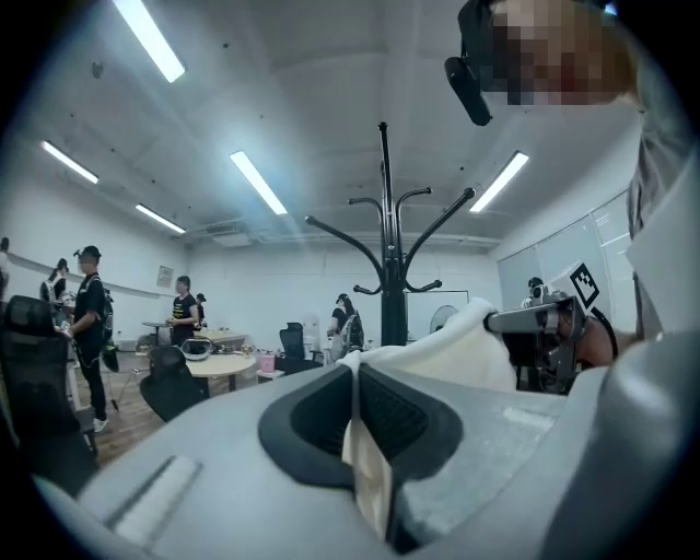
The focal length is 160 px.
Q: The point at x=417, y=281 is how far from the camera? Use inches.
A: It's 123.1 in away.
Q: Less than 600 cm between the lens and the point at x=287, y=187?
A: yes
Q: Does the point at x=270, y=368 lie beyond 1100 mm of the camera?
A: yes
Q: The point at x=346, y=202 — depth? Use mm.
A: Around 3327 mm.
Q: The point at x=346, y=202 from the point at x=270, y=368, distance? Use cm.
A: Somewhere around 345.7 cm.
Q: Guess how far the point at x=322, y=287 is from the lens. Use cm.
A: 325.3 cm.
